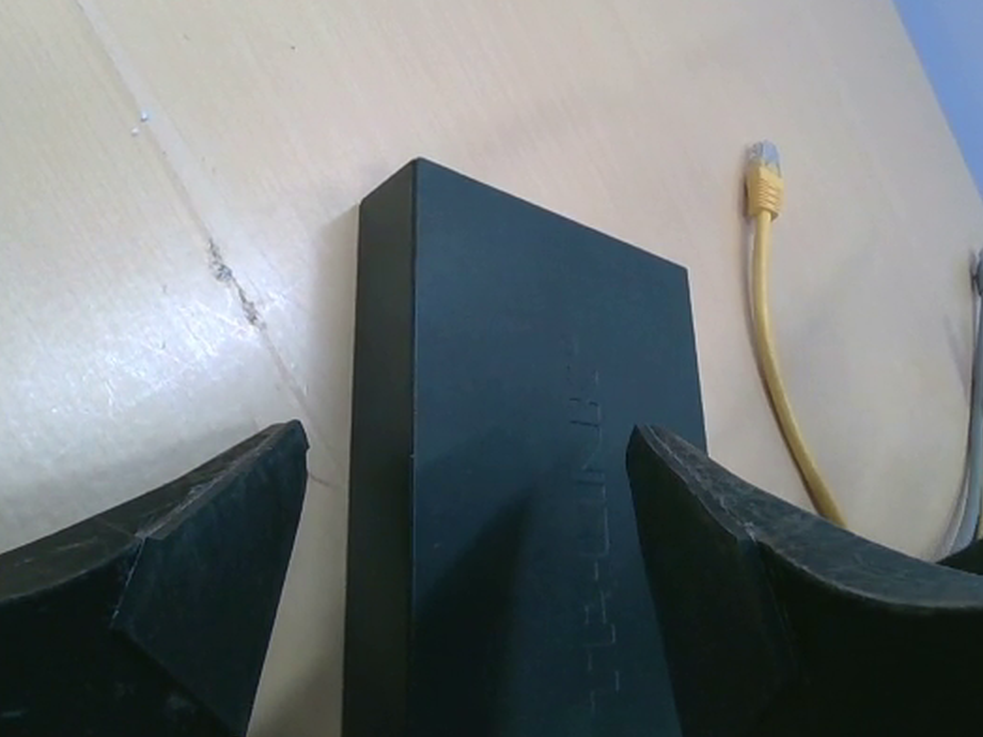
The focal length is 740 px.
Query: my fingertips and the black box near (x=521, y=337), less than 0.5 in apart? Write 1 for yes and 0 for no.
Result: 0
